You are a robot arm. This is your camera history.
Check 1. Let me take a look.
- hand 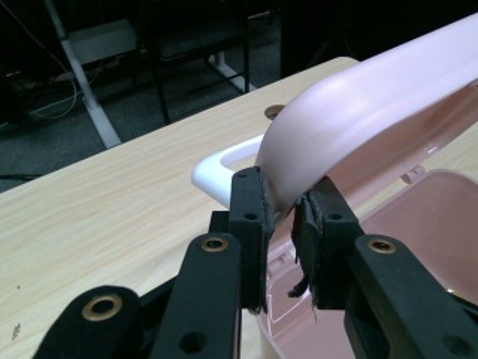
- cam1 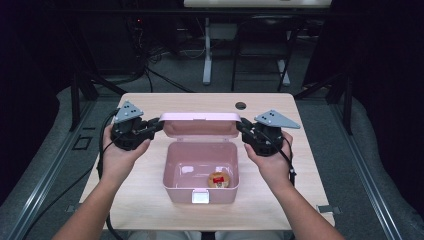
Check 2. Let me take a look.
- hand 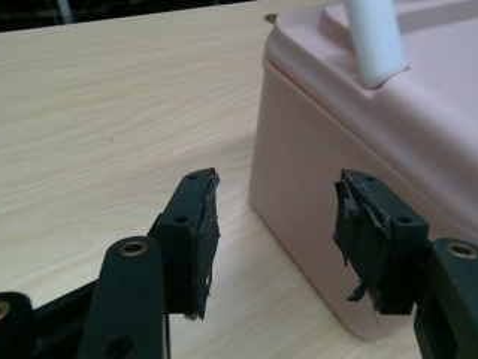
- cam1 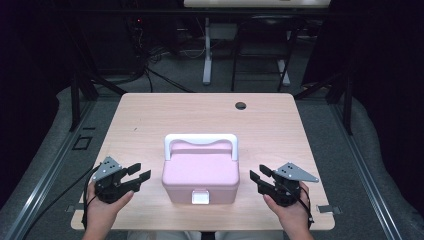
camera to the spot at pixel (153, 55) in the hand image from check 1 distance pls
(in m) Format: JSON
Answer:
{"value_m": 1.23}
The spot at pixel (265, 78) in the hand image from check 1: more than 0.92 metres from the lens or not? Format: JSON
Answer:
{"value": true}
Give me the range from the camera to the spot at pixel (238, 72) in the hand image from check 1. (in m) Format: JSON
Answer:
{"value_m": 1.93}
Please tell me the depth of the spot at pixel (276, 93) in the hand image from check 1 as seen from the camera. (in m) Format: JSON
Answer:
{"value_m": 0.61}
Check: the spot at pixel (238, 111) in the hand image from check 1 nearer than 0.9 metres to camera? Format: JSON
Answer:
{"value": true}
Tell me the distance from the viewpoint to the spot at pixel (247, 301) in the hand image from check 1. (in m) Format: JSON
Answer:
{"value_m": 0.08}
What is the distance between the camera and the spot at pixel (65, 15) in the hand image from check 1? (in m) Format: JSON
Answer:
{"value_m": 1.40}
